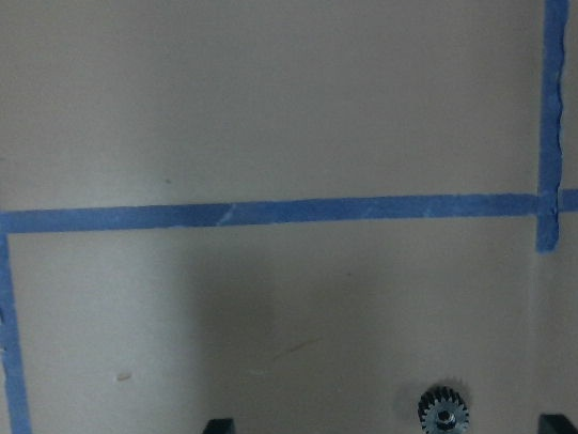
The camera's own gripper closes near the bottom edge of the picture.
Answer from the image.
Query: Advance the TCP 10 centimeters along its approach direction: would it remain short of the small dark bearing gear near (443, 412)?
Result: no
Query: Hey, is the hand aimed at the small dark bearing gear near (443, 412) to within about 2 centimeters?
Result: no
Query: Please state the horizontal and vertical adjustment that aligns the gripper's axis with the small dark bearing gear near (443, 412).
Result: right 3.2 centimeters / down 2.3 centimeters
